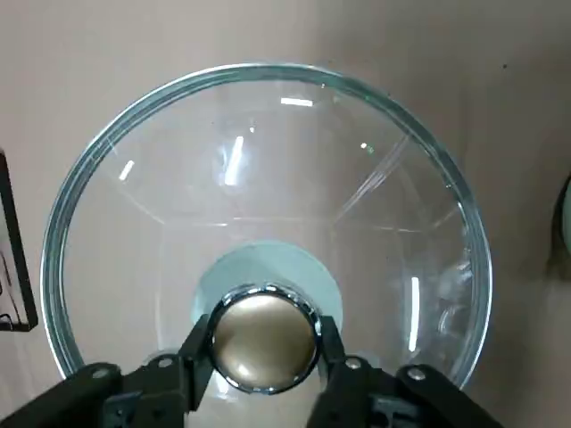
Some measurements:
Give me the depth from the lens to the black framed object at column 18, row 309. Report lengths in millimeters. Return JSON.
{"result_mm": 443}
